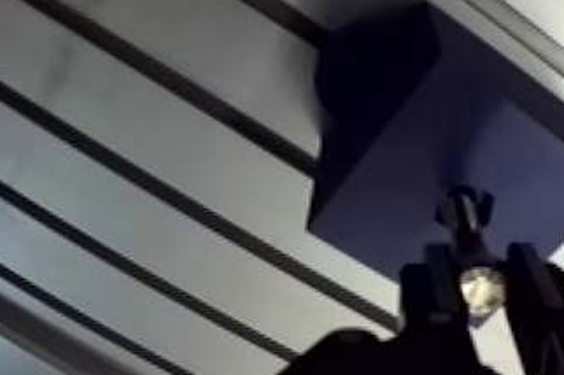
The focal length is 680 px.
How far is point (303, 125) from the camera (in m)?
0.281
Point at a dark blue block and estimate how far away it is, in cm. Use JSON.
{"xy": [444, 121], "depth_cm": 20.1}
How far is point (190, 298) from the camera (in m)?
0.335
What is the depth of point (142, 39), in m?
0.261
